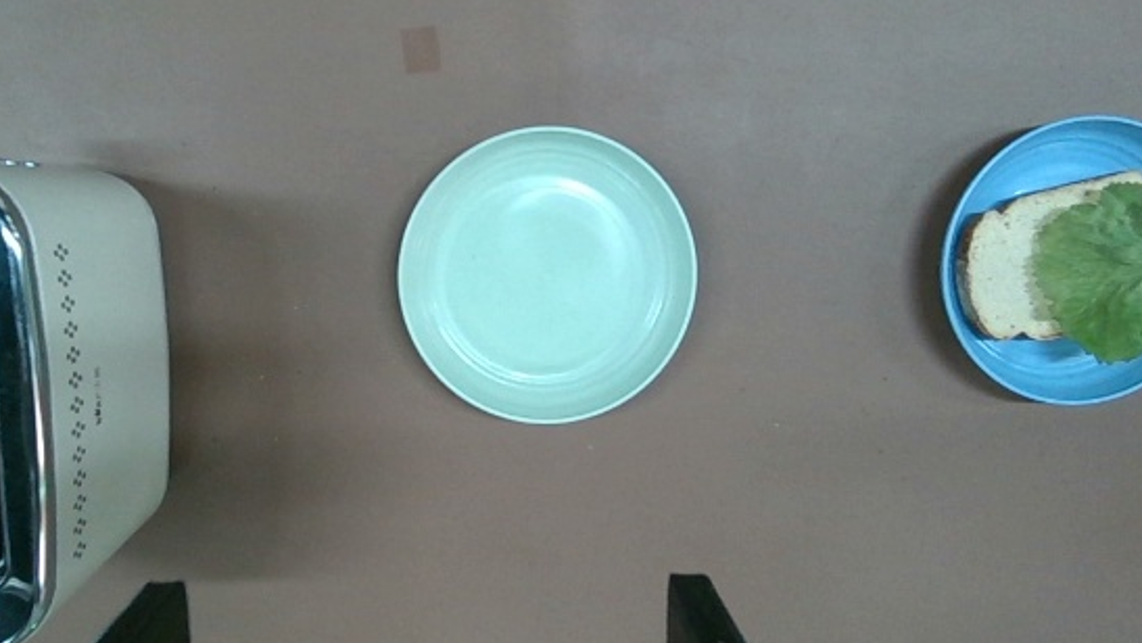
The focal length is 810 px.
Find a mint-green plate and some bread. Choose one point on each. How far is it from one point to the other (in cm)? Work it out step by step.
Mint-green plate: pixel (548, 272), depth ≈ 55.6 cm
Bread: pixel (998, 268), depth ≈ 55.1 cm
Gap in the image plane ≈ 31.0 cm
Depth gap = 55.6 - 55.1 = 0.5 cm
Total distance = √(gap in the image plane² + depth gap²) = √(31.0² + 0.5²) = 31.0 cm
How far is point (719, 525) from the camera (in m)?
0.586
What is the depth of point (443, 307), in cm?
55.2
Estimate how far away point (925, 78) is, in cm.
55.4
